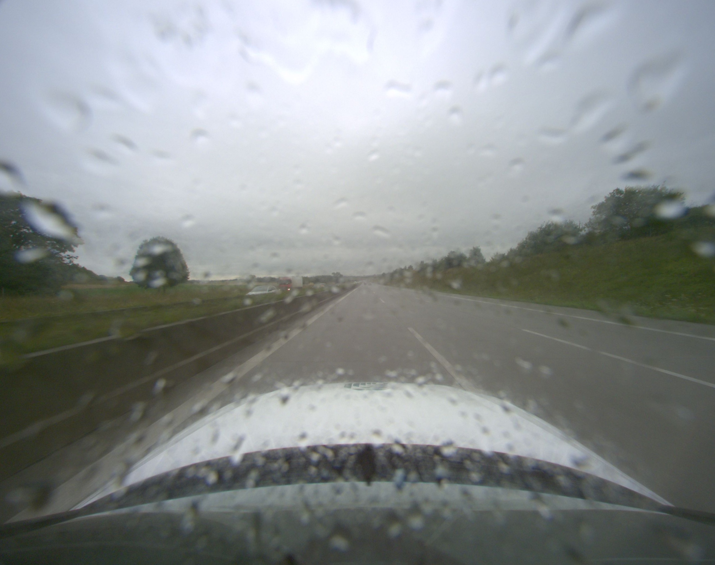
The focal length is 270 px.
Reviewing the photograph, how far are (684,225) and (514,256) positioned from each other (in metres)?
25.3

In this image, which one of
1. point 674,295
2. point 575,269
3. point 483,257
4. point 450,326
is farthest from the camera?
point 483,257

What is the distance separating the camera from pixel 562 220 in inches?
1651

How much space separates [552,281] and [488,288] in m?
8.71

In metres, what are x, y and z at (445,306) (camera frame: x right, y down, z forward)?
(5.16, 1.55, 16.58)

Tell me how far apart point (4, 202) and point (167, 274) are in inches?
693

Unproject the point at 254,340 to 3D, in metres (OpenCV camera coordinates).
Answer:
(-2.80, 1.51, 6.95)

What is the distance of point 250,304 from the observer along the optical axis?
8645 millimetres

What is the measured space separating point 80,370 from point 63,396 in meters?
0.28

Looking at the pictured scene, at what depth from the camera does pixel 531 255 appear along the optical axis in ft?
132

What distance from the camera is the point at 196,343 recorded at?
15.7ft

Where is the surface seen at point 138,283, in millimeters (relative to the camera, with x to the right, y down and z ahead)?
(-35188, 357, 41995)

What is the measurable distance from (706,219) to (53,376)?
112ft

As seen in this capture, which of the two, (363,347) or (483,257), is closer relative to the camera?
(363,347)

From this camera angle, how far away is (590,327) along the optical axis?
333 inches

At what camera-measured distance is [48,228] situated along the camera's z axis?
3533 centimetres

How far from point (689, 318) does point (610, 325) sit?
361 cm

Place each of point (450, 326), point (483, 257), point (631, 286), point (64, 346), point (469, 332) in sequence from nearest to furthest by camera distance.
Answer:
point (64, 346) < point (469, 332) < point (450, 326) < point (631, 286) < point (483, 257)

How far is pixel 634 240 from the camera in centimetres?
2414

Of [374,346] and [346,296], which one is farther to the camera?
[346,296]

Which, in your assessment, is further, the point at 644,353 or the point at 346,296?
the point at 346,296

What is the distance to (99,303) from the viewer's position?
26190 millimetres

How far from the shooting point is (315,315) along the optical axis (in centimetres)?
1247
